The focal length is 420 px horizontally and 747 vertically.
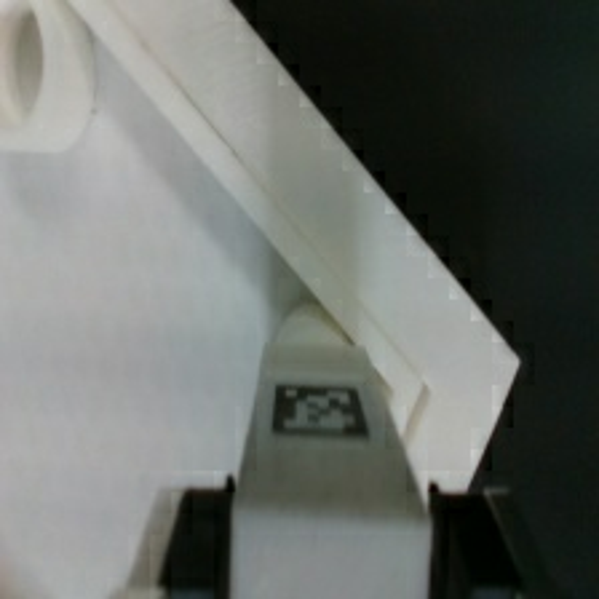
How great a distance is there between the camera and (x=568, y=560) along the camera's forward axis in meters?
0.17

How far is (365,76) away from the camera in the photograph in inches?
6.04

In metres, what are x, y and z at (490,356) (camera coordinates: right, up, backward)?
(0.060, -0.011, -0.136)

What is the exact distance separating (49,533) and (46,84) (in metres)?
0.10

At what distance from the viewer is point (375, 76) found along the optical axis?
15.3 centimetres

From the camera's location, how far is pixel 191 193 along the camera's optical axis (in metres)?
0.16

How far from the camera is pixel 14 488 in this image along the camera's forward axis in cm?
17.0

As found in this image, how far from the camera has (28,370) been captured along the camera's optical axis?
0.17 metres

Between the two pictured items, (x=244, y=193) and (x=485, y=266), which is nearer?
(x=244, y=193)

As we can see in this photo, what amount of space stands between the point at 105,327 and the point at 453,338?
12.7cm

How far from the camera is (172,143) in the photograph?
0.16 m

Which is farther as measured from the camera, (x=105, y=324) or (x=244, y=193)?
(x=105, y=324)

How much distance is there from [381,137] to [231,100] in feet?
0.19

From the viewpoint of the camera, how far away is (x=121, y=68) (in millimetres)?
153

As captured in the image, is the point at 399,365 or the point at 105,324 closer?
the point at 399,365

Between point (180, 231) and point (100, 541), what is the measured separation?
0.08 m

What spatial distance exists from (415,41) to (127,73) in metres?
0.10

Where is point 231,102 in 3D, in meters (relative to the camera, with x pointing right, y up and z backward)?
(-0.022, 0.033, -0.129)

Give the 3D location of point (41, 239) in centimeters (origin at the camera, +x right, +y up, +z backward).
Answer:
(-9.9, 1.2, -16.0)

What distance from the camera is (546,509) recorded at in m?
0.17

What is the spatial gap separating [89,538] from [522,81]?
0.637ft
